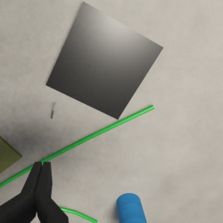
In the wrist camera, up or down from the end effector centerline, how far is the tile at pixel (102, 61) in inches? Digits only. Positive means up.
2.0

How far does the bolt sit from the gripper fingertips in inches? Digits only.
4.8

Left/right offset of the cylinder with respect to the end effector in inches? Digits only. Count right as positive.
3.5

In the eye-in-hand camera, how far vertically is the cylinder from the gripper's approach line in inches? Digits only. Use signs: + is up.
-5.6

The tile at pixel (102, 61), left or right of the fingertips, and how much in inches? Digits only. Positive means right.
1.8

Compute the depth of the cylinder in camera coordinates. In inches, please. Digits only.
11.1

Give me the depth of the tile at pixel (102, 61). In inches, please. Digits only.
8.9

